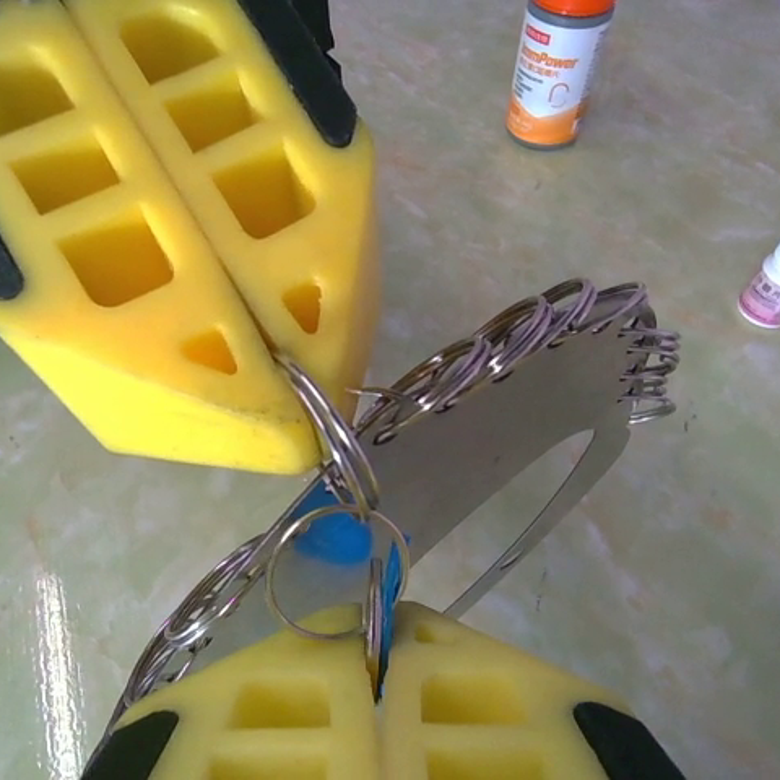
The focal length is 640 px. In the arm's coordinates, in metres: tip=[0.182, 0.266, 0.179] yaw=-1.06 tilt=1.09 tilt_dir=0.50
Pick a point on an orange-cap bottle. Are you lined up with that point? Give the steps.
Orange-cap bottle: pixel (559, 73)
Spot straight below the gripper: (366, 778)
Offset right in the picture ~ 0.125 m
Offset up in the picture ~ 0.371 m
Picture right, in the arm's axes = (cos(yaw), sin(yaw)) = (cos(-1.06), sin(-1.06)) = (0.489, -0.872)
Picture up, in the arm's axes = (-sin(yaw), cos(yaw)) = (0.872, 0.489)
Move = offset right * picture right + offset up * picture up = 0.125 * (0.489, -0.872) + 0.371 * (0.872, 0.489) = (0.385, 0.072) m
Target = tip + move = (0.182, 0.266) + (0.385, 0.072) = (0.567, 0.338) m
Distance to move = sqrt(0.385**2 + 0.072**2) = 0.392 m
Lined up (within 0.02 m)? 0.392 >= 0.02, so no
